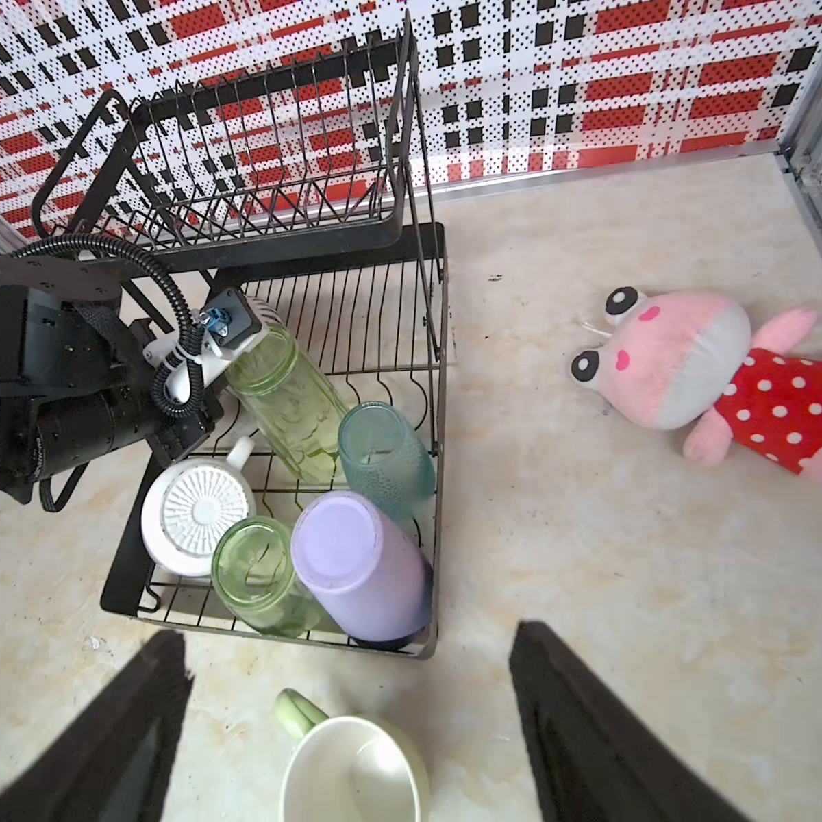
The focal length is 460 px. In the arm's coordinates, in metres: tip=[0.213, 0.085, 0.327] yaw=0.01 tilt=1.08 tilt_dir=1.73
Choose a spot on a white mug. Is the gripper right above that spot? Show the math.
White mug: at (356, 772)
Where the gripper would land: (461, 722)
Gap right in the picture ≈ -0.078 m
Gap up in the picture ≈ -0.029 m
Picture right, in the arm's axes = (cos(yaw), sin(yaw)) = (cos(0.01), sin(0.01)) = (1.000, 0.010)
Picture up, in the arm's axes = (-sin(yaw), cos(yaw)) = (-0.010, 1.000)
Move = gap right × picture right + gap up × picture up = -0.078 × (1.000, 0.010) + (-0.029) × (-0.010, 1.000) = (-0.078, -0.030) m
Goal = tip + move = (0.213, 0.085) + (-0.078, -0.030) = (0.135, 0.055) m
Length of the move = √((-0.078)² + (-0.030)²) = 0.084 m
Lined up (within 0.02 m)? 0.084 ≥ 0.02, so no
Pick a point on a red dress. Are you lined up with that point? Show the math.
Red dress: at (790, 406)
Where the gripper would land: (461, 722)
Gap right in the picture ≈ 0.265 m
Gap up in the picture ≈ 0.180 m
Picture right, in the arm's axes = (cos(yaw), sin(yaw)) = (cos(0.01), sin(0.01)) = (1.000, 0.010)
Picture up, in the arm's axes = (-sin(yaw), cos(yaw)) = (-0.010, 1.000)
Move = gap right × picture right + gap up × picture up = 0.265 × (1.000, 0.010) + 0.180 × (-0.010, 1.000) = (0.263, 0.183) m
Goal = tip + move = (0.213, 0.085) + (0.263, 0.183) = (0.476, 0.268) m
Length of the move = √(0.263² + 0.183²) = 0.320 m
Lined up (within 0.02 m)? 0.320 ≥ 0.02, so no
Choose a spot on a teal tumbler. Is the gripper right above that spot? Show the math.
Teal tumbler: at (383, 452)
Where the gripper would land: (461, 722)
Gap right in the picture ≈ -0.027 m
Gap up in the picture ≈ 0.155 m
Picture right, in the arm's axes = (cos(yaw), sin(yaw)) = (cos(0.01), sin(0.01)) = (1.000, 0.010)
Picture up, in the arm's axes = (-sin(yaw), cos(yaw)) = (-0.010, 1.000)
Move = gap right × picture right + gap up × picture up = -0.027 × (1.000, 0.010) + 0.155 × (-0.010, 1.000) = (-0.029, 0.155) m
Goal = tip + move = (0.213, 0.085) + (-0.029, 0.155) = (0.184, 0.240) m
Length of the move = √((-0.029)² + 0.155²) = 0.158 m
Lined up (within 0.02 m)? 0.158 ≥ 0.02, so no
